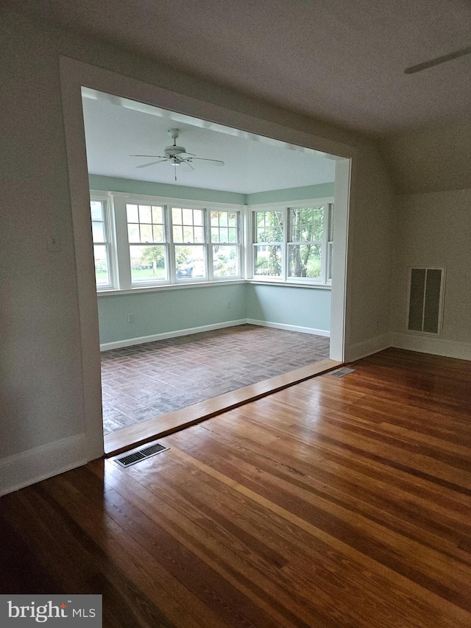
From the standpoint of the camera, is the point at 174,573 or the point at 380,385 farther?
the point at 380,385

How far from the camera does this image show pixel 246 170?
17.2 ft

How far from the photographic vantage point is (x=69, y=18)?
200cm

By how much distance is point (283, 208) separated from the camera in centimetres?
670

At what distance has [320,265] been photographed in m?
6.36

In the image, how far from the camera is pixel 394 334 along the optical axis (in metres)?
5.28

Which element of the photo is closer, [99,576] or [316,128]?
[99,576]

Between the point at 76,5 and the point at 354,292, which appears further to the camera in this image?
the point at 354,292

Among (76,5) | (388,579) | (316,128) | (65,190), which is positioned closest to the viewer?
(388,579)

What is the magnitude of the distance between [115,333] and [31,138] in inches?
153

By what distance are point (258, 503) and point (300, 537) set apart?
30 cm

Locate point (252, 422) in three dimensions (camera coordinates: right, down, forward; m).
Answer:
(0.13, 0.84, 3.01)

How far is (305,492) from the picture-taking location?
83.6 inches

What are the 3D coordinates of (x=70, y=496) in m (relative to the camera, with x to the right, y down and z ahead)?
(-0.89, 0.99, 2.11)

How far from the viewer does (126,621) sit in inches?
54.7

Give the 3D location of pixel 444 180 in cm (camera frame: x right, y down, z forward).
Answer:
(240, -153, 448)

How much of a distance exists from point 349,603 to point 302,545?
316 millimetres

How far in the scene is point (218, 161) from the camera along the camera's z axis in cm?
443

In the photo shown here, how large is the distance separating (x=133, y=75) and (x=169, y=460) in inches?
94.2

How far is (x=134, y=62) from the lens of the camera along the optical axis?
7.78ft

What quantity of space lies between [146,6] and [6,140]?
95cm

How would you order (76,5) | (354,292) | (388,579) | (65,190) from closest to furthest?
(388,579), (76,5), (65,190), (354,292)

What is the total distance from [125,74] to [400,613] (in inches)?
117
